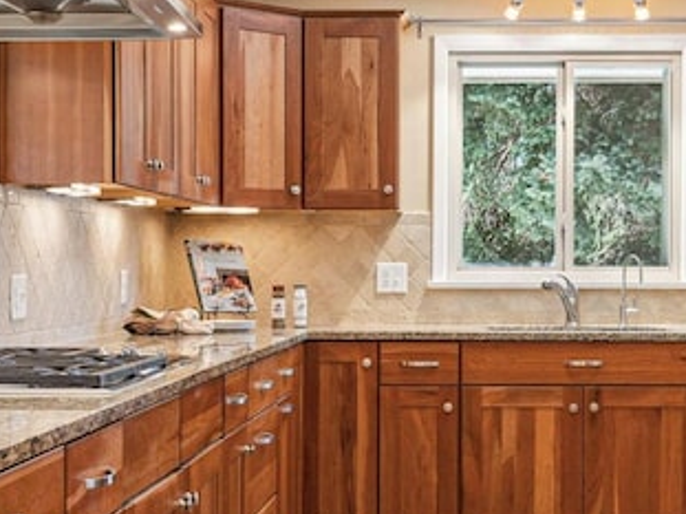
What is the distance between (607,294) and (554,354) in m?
0.79

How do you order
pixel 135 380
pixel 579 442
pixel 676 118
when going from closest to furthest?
1. pixel 135 380
2. pixel 579 442
3. pixel 676 118

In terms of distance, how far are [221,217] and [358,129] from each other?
2.63 feet

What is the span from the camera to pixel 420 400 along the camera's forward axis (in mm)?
3841

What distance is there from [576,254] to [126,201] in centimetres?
201

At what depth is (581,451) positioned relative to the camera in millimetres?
3748

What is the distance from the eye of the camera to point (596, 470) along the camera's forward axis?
374 centimetres

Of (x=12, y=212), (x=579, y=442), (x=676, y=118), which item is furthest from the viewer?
(x=676, y=118)

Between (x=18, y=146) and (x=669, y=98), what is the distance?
288 centimetres

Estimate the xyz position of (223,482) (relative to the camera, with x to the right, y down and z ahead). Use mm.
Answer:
(-308, 587, 2591)

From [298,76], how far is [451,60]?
0.76 m

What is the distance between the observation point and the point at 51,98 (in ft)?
9.69

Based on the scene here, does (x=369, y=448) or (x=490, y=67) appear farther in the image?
(x=490, y=67)

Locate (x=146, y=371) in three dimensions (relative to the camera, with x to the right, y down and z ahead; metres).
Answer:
(-0.42, 0.25, 2.17)

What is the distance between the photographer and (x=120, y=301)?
12.9 ft

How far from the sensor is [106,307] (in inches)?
149

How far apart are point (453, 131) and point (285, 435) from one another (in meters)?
1.77

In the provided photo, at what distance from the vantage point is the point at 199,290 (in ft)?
12.6

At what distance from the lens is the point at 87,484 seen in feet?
5.29

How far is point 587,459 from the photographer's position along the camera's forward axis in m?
3.74

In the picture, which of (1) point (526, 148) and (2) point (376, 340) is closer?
(2) point (376, 340)

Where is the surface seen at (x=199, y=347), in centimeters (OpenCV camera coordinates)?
(-43, 28, 303)

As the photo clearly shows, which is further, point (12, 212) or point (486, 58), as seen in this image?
point (486, 58)
